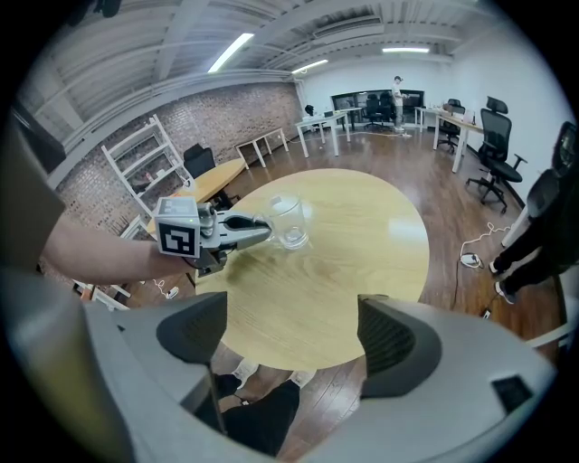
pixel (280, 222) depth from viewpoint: 9.4 inches.
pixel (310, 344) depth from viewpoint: 6.0 inches.
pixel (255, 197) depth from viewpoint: 20.1 inches.
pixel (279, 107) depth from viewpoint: 156.9 inches.
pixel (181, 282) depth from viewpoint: 51.1 inches.
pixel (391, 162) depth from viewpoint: 69.4 inches.
